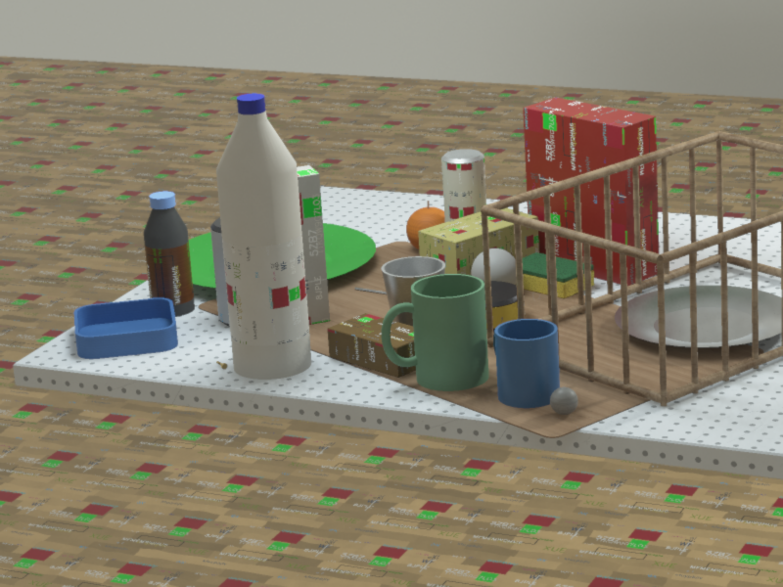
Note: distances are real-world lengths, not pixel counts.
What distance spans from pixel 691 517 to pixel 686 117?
2805mm

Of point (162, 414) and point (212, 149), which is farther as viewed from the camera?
point (212, 149)

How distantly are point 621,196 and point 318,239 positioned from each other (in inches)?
14.39

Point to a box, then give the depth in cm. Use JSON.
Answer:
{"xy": [583, 150], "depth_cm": 286.4}

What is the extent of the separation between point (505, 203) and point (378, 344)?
21.2 cm

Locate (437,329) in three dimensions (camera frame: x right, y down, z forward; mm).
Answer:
(49, 38, 2562)

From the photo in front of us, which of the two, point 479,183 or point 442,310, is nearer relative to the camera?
point 442,310

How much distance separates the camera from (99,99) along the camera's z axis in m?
7.720

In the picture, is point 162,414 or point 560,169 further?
point 162,414

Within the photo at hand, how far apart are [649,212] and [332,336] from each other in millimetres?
442

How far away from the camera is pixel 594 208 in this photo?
9.440 feet

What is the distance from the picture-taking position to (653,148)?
112.33 inches

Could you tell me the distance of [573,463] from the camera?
4723 mm

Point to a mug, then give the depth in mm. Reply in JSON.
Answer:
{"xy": [444, 332], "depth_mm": 2561}

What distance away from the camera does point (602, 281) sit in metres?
2.897

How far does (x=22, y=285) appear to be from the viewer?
19.616ft

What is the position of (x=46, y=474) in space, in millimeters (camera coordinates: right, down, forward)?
(-695, 366, 4827)

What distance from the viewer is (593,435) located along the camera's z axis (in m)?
2.457

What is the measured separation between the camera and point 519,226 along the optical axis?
102.82 inches
